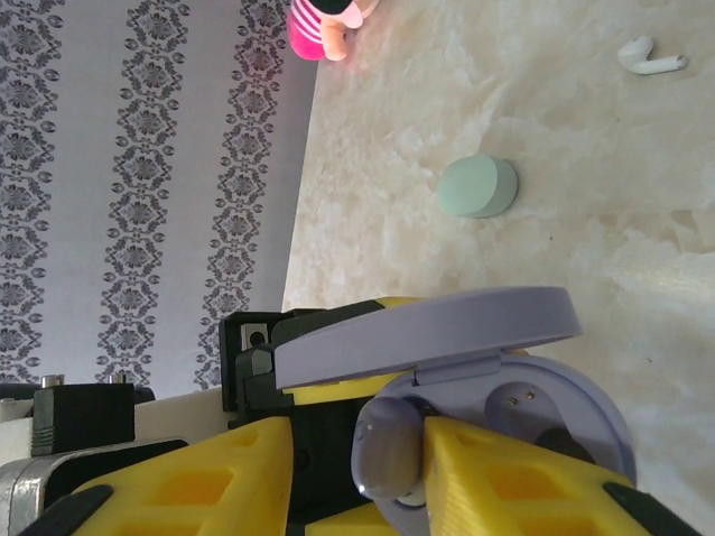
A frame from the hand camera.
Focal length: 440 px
Please tell me the depth of the surface at column 237, row 37 as seen from the camera.
A. 60.9 centimetres B. 126.0 centimetres C. 87.6 centimetres
Answer: A
Find the real distance, not the image one, between the surface at column 447, row 237 and the surface at column 159, row 314.
A. 23.4 centimetres B. 45.9 centimetres
Answer: B
Which of the surface at column 508, row 481 and the surface at column 447, row 237 is at the front, depth-wise?
A. the surface at column 447, row 237 B. the surface at column 508, row 481
Answer: B
From the camera, how far is the surface at column 159, row 314?
A. 63.0 centimetres B. 35.3 centimetres
Answer: A
Which has the larger distance to the camera, the surface at column 456, row 101 or the surface at column 683, row 385?
A. the surface at column 683, row 385 B. the surface at column 456, row 101
Answer: B
Report the depth value at the surface at column 594, row 109.
A. 14.5 centimetres B. 25.4 centimetres
Answer: B
